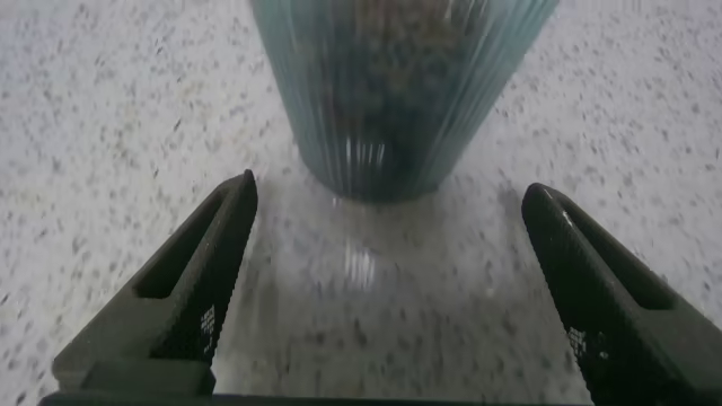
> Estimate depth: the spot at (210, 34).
7.2 inches
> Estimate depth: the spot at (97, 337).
2.7 inches
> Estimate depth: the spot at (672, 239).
5.5 inches
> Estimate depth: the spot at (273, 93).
6.6 inches
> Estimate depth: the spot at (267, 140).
6.1 inches
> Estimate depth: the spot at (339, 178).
5.2 inches
